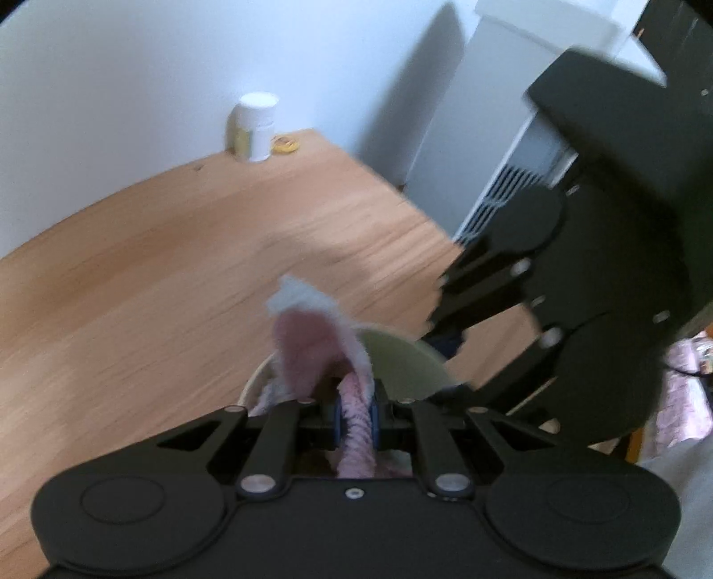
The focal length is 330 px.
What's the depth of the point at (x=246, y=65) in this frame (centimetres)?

25.6cm from the camera.

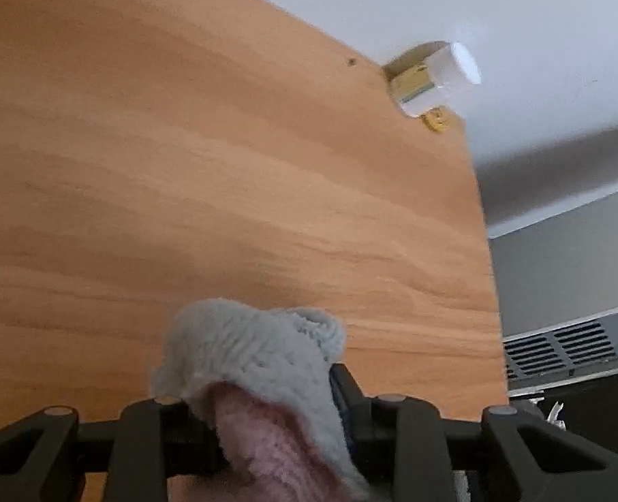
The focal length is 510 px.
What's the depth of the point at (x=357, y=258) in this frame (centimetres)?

32.7cm from the camera.

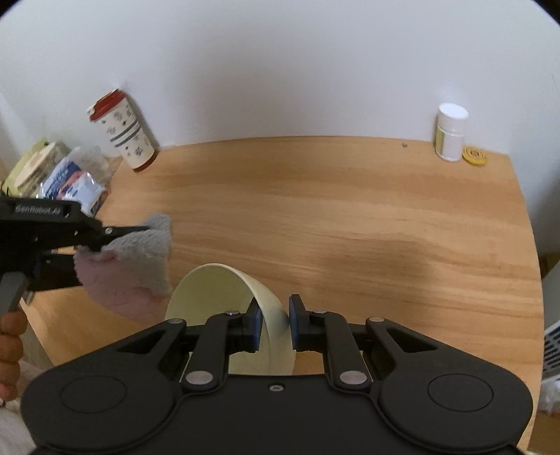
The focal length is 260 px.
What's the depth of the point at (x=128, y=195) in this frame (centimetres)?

46.5cm from the camera.

